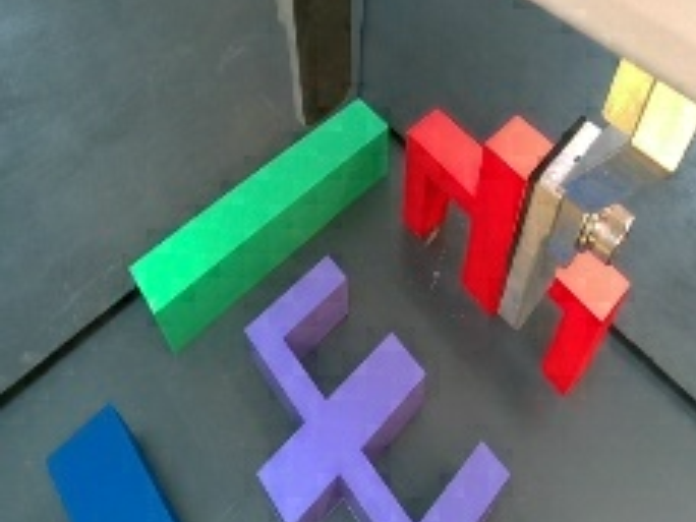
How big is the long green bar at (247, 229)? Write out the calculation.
True size ≈ 19.6 cm
Edges: (153, 310), (378, 118)
Size in the image = sqrt((378 - 153)^2 + (310 - 118)^2) = 296 px
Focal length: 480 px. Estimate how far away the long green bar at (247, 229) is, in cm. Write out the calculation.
Depth = focal length * true size / size in the image = 480 * 19.6 / 296 = 31.8 cm
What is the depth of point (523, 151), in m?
0.270
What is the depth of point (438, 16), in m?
0.393
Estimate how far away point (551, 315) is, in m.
0.340
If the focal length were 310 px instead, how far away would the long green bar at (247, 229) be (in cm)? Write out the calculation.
Depth = focal length * true size / size in the image = 310 * 19.6 / 296 = 20.5 cm
